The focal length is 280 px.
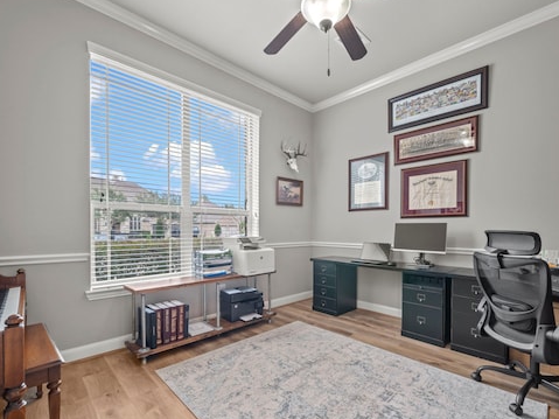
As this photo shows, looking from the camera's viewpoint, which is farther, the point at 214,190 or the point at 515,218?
the point at 214,190

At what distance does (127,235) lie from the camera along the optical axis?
2.71 m

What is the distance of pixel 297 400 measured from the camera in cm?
179

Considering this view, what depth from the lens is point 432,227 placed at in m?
3.02

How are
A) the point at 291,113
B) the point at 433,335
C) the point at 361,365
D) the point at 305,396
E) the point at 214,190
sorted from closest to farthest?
the point at 305,396
the point at 361,365
the point at 433,335
the point at 214,190
the point at 291,113

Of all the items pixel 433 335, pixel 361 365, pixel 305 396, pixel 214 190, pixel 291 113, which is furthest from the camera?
pixel 291 113

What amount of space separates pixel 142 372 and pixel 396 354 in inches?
84.1

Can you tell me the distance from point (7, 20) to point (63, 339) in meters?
2.45

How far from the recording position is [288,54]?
10.7 feet

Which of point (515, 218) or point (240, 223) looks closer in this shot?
point (515, 218)

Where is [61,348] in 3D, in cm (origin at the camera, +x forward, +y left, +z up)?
(229, 176, -113)

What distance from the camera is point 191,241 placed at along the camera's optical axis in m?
3.15

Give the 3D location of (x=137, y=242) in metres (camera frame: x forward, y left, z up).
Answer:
(2.76, 1.37, -0.33)

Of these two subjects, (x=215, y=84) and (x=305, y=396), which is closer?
(x=305, y=396)

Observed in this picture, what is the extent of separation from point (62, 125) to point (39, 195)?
595 millimetres

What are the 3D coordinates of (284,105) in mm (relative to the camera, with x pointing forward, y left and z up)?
(4178, -82, 1493)

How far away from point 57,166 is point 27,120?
365mm

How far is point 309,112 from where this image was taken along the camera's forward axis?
14.9ft

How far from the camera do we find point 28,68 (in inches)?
89.7

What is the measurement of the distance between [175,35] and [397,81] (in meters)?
2.60

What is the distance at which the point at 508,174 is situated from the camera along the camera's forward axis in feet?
8.84

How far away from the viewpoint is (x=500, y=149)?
2.76m

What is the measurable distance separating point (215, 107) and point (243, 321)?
2500mm
